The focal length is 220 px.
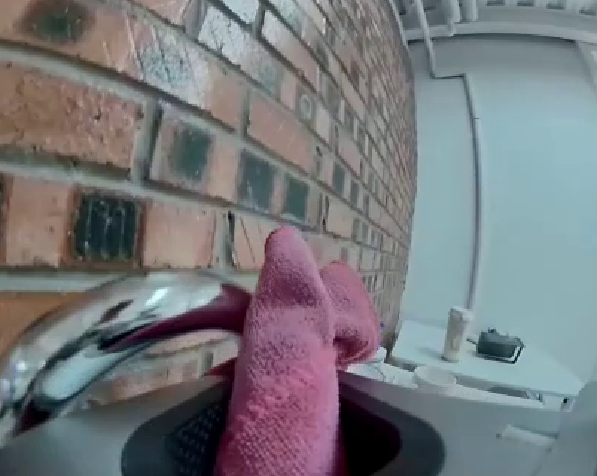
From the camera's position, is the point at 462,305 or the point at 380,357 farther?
the point at 462,305

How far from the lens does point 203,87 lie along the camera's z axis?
148 millimetres

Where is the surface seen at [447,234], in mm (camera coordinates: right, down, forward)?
(831, -36, 1165)

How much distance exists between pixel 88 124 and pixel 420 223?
1.411m

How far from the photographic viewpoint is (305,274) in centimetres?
10.0

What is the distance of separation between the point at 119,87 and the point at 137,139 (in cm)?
3.5

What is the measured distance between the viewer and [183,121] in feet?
0.454

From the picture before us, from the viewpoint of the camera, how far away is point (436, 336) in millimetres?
924

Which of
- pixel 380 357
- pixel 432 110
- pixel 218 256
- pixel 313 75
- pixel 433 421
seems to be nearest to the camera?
pixel 433 421

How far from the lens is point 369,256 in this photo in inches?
21.64

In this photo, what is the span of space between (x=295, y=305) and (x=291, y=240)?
3.3cm

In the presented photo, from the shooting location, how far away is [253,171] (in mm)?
201

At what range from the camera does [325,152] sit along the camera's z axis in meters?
0.314

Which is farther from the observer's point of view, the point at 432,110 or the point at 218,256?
the point at 432,110

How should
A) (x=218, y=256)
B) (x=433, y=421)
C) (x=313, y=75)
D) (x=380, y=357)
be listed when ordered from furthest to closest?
(x=380, y=357), (x=313, y=75), (x=218, y=256), (x=433, y=421)

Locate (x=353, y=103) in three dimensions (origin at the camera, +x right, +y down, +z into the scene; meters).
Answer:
(0.107, -0.256, 0.400)

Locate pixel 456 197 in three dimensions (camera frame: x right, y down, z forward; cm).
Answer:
(89.3, -24.6, 116.7)

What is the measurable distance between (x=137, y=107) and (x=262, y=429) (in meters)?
0.177

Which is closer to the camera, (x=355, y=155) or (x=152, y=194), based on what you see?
(x=152, y=194)

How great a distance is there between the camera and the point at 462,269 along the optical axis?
3.605ft

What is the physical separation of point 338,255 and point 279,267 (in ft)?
0.958

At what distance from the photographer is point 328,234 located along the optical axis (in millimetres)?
341

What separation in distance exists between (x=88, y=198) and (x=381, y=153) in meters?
0.620
